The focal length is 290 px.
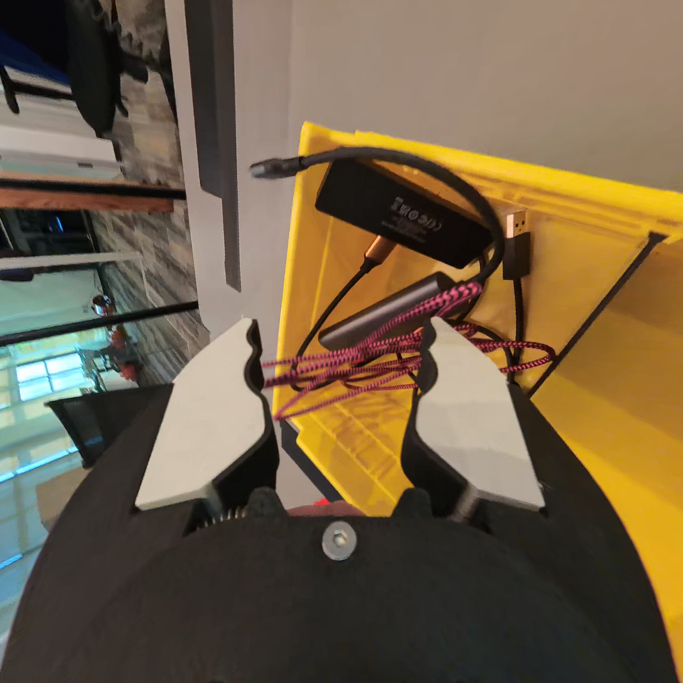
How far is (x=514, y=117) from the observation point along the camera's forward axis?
162 mm

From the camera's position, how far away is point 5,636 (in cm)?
299.8

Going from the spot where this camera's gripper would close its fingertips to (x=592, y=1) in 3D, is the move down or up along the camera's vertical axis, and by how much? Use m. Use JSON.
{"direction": "up", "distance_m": 0.146}

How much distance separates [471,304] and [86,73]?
1.921m

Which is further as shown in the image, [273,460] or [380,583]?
[273,460]

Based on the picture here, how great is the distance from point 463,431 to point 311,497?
508mm

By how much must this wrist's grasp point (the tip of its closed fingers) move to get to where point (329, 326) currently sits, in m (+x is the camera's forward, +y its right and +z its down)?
(0.088, -0.010, -0.002)

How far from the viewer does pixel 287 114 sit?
0.283m

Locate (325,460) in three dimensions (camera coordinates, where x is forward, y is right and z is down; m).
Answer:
(0.225, -0.013, 0.093)

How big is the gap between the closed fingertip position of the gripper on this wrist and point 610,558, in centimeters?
11.5

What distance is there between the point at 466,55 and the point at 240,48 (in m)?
0.265

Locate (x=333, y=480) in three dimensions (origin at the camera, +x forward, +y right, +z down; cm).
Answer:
(21.4, -0.6, 10.4)

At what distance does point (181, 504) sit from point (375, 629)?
0.137 ft

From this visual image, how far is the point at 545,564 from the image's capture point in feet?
0.162

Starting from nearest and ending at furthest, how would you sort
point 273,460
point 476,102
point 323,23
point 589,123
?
point 273,460
point 589,123
point 476,102
point 323,23

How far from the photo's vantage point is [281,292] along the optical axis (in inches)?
14.84

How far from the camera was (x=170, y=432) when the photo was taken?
72 millimetres

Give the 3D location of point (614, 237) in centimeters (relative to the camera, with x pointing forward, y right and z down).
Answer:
(14.5, 13.8, -5.3)

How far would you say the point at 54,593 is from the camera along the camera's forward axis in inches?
1.82

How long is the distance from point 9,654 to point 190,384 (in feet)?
0.184

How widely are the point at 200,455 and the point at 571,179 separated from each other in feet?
0.399

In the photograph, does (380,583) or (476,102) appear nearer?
(380,583)

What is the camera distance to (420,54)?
0.613 ft

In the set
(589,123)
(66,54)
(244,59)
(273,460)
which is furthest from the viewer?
(66,54)

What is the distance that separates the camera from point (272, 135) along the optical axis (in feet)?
1.004

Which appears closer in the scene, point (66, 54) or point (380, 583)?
point (380, 583)

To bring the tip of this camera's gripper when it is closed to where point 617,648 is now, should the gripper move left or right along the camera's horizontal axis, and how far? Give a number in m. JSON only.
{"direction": "right", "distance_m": 0.039}
